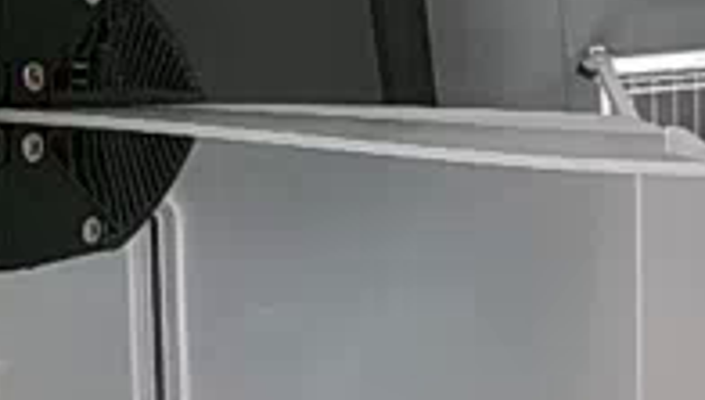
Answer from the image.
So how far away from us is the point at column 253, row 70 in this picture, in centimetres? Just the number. 70.3
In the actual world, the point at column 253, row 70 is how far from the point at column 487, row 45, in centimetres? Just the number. 39.3
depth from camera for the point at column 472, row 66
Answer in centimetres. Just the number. 100.0
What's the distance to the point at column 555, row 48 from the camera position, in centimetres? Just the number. 96.8
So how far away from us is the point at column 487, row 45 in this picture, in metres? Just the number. 0.984
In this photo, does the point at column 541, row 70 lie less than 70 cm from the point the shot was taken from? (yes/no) no
